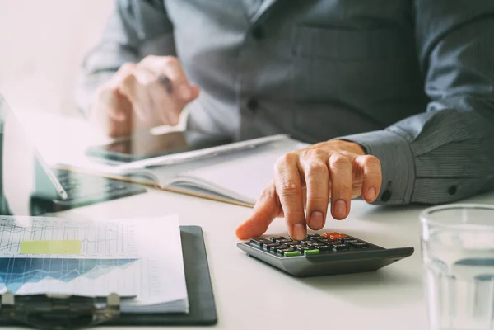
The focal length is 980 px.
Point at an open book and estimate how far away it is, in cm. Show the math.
Location: (172, 175)
Edges: (31, 138), (271, 175)
Apparent span = √((271 - 31)² + (175 - 138)²) = 243 px
Physical span ≈ 28.3 cm
Depth = focal length · physical span / apparent span = 980 · 28.3 / 243 = 114.1 cm
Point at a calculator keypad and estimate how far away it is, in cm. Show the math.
Location: (309, 244)
Edges: (250, 244), (367, 243)
Apparent span = √((367 - 250)² + (244 - 243)²) = 117 px
Physical span ≈ 10.1 cm
Depth = focal length · physical span / apparent span = 980 · 10.1 / 117 = 84.6 cm
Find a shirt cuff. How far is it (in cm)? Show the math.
Location: (389, 164)
Edges: (374, 131), (408, 203)
Apparent span = √((408 - 374)² + (203 - 131)²) = 80 px
Physical span ≈ 8.5 cm
Depth = focal length · physical span / apparent span = 980 · 8.5 / 80 = 104.1 cm
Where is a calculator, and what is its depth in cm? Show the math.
Location: (323, 253)
Edges: (237, 245), (410, 255)
Apparent span = √((410 - 237)² + (255 - 245)²) = 173 px
Physical span ≈ 14.5 cm
Depth = focal length · physical span / apparent span = 980 · 14.5 / 173 = 82.1 cm
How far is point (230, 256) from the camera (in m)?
0.878
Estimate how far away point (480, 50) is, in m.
1.177
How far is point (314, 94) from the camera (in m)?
1.402
